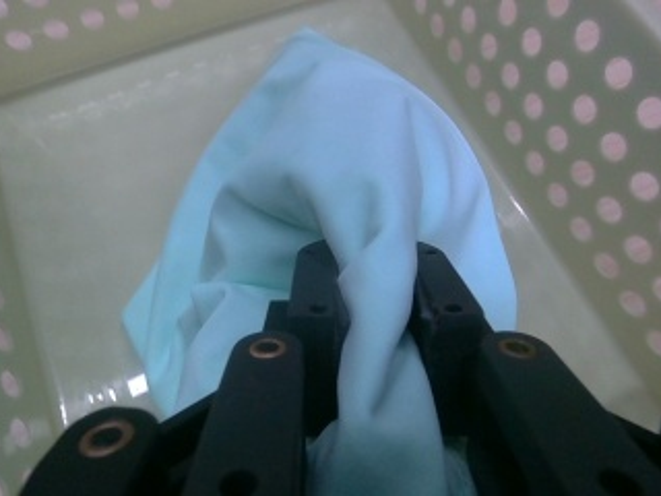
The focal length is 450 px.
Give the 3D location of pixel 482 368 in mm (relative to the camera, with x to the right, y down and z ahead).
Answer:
(24, 19, 71)

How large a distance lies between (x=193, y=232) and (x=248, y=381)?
104 millimetres

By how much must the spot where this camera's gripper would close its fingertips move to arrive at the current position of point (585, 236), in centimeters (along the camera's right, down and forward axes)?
(8.3, -1.2, 4.7)

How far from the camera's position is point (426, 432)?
0.070 metres

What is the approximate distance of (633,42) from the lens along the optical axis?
0.121 m

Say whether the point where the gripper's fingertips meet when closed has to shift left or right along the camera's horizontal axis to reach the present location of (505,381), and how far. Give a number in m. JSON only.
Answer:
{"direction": "right", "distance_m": 0.017}

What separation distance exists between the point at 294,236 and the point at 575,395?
69 mm

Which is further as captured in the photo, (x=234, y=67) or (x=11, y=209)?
(x=234, y=67)

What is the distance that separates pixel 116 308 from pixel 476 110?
0.540 feet

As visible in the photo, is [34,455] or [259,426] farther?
[34,455]

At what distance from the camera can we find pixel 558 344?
16.7 cm

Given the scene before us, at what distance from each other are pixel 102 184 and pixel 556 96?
17.4cm

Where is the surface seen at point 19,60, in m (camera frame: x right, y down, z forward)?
(-0.130, -0.078, 0.184)

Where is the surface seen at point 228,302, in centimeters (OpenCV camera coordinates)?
(-2.5, 1.3, 10.9)

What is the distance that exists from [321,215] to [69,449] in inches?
2.40

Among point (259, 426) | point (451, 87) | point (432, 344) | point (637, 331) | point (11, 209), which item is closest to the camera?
point (259, 426)

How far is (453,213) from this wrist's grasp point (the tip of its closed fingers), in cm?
3.6

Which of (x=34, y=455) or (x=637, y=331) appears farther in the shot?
(x=637, y=331)

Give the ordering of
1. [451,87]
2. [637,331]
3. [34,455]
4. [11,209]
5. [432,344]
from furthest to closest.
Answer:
[451,87] → [11,209] → [637,331] → [34,455] → [432,344]

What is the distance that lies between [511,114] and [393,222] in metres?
0.108

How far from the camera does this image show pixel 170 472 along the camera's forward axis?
0.200 ft

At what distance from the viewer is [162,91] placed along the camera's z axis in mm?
198

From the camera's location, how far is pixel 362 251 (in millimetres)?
90

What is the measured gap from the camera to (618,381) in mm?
163

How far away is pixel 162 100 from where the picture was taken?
197 millimetres

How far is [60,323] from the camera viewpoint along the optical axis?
0.528ft

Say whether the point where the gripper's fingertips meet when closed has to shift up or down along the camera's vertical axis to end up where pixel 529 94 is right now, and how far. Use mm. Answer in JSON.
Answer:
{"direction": "up", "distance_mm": 63}
